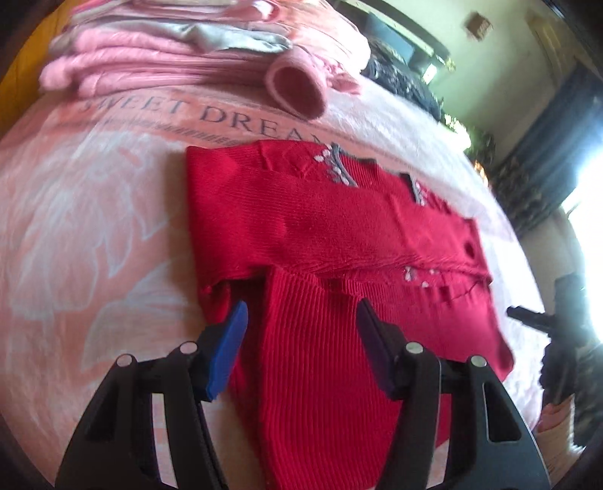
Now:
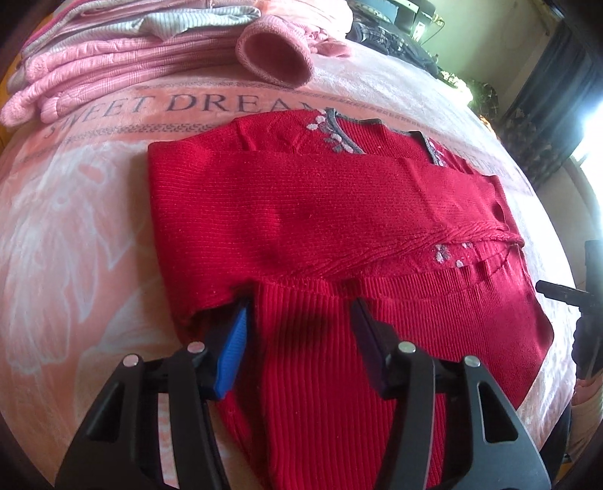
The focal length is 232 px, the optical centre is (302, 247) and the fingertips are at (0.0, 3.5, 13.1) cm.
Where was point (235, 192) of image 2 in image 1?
[255, 201]
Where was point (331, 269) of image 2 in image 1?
[321, 268]
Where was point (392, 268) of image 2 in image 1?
[367, 277]
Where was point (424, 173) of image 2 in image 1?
[405, 209]
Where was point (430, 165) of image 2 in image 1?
[411, 203]
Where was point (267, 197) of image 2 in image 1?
[279, 209]
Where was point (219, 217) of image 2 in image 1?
[242, 217]
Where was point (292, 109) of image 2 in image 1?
[304, 140]
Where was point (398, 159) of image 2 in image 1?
[385, 195]
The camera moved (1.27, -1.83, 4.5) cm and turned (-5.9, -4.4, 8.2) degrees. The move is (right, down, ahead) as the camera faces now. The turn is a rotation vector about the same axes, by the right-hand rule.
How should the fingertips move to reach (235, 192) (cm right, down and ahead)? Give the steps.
Match in image 1: (255, 201)
Lens distortion: small
Without the rotation = (255, 201) rotated by (5.9, 4.4, -8.2) degrees = (265, 183)
Parallax in x = 265 − 235 = 30 px
Pixels from centre = 265 − 302 = -37 px
Depth = (focal length × move right − pixels from centre × move ahead) ÷ parallax = (232 × 1.27 − (-37) × 4.5) ÷ 30 = (294.64 − (-166.5)) ÷ 30 = 461.14 ÷ 30 = 15.4 cm
Right of the camera ≈ -4.7 cm
Down from the camera ≈ -3.8 cm
From the fingertips = (right, down, depth) − fingertips = (-4.7, -3.8, 15.4) − (0.0, 3.5, 13.1) = (-4.7, -7.3, 2.3) cm
If I closed now, would that point be between the fingertips? no
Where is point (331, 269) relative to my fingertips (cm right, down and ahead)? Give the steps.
Match in image 1: (321, 268)
Lens distortion: small
Without the rotation = (321, 268) rotated by (5.9, 4.4, -8.2) degrees = (340, 240)
Parallax in y = 240 − 269 = -29 px
Pixels from centre = 240 − 247 = -7 px
Depth = (focal length × move down − pixels from centre × move ahead) ÷ parallax = (232 × (-1.83) − (-7) × 4.5) ÷ (-29) = (-424.56 − (-31.5)) ÷ (-29) = -393.06 ÷ (-29) = 13.6 cm
Right of the camera = (x − centre x) × depth ÷ focal length = (331 − 302) × 13.6 ÷ 232 = 1.7 cm
Down from the camera = (y − centre y) × depth ÷ focal length = (269 − 247) × 13.6 ÷ 232 = 1.3 cm
From the fingertips = (right, down, depth) − fingertips = (1.7, 1.3, 13.6) − (0.0, 3.5, 13.1) = (1.7, -2.2, 0.5) cm
If I closed now, would that point be between the fingertips? no
